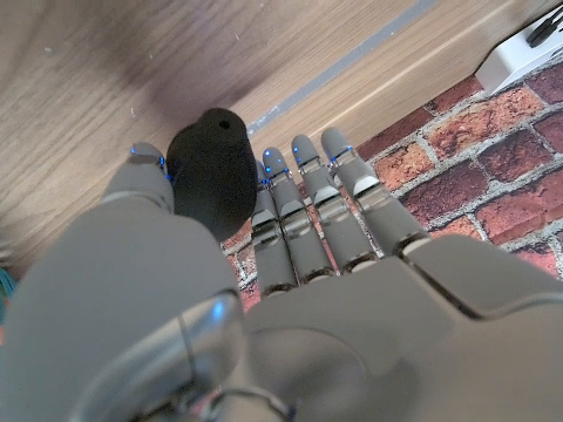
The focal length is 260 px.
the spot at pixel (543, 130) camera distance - 40.1 cm
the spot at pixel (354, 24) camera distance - 20.5 cm
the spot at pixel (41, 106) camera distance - 14.2 cm
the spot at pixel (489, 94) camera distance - 43.7 cm
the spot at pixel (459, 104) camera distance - 44.3 cm
